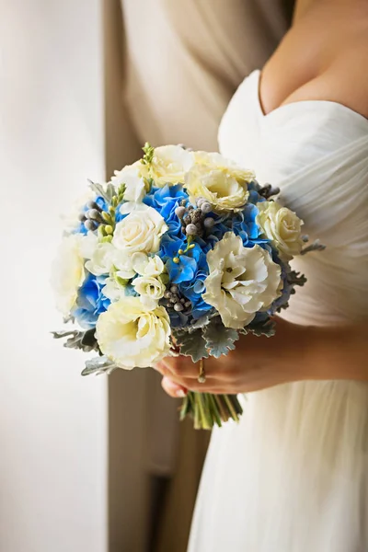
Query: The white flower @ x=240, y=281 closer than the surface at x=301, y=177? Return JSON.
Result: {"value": true}
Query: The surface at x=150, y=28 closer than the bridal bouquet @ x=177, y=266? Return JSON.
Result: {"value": false}
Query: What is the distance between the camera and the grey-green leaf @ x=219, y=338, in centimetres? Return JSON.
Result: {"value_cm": 78.2}
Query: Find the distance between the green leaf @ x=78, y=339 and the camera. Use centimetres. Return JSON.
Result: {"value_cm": 83.7}
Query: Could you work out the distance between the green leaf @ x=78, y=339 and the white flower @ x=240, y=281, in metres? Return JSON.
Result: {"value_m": 0.182}
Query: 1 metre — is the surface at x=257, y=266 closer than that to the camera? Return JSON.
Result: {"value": true}
